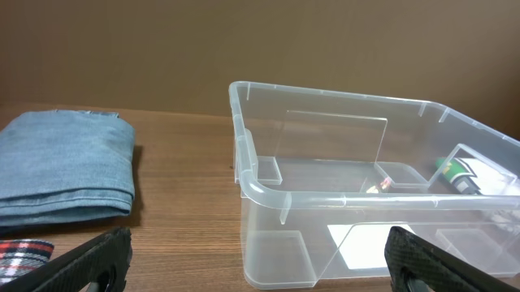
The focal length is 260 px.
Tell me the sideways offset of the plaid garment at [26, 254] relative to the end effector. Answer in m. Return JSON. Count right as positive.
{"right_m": -0.190}
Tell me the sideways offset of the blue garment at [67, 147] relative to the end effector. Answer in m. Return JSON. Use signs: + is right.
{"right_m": -0.251}
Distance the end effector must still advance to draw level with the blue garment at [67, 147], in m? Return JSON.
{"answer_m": 0.233}
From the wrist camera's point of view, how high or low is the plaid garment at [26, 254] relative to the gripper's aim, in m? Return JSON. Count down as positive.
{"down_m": 0.099}
